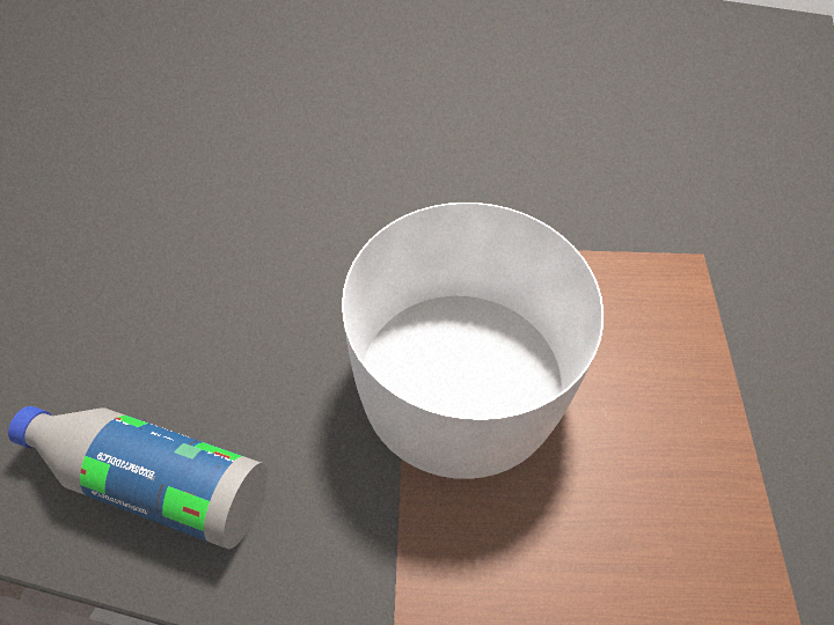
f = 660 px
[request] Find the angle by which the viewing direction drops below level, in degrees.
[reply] 57°
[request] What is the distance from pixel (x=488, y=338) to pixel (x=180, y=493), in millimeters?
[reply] 281 mm
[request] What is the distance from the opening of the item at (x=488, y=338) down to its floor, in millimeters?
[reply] 120 mm
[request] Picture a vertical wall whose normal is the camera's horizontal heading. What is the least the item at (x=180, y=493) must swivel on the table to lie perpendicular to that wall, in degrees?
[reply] 72°
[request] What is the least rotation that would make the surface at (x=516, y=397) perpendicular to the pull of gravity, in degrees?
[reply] 0°
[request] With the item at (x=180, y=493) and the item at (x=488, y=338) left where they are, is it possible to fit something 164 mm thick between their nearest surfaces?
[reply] no
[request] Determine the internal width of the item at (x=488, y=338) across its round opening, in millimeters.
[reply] 181 mm
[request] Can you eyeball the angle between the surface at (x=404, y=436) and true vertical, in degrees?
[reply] 2°
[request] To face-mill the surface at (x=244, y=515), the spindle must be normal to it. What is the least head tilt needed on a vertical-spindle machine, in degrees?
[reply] 90°
